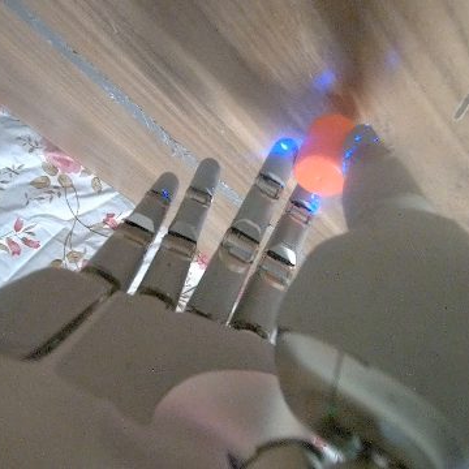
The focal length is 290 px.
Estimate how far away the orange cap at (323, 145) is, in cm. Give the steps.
True size ≈ 3.7 cm
Opposite edges: (316, 193), (329, 114)
Size in pixels = √((329 − 316)² + (193 − 114)²) = 80 px
Distance from the camera = focal length × true size / size in pixels = 290 × 3.7 / 80 = 13.4 cm
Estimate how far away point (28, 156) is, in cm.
42.0
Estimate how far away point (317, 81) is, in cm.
13.8
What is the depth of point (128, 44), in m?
0.178
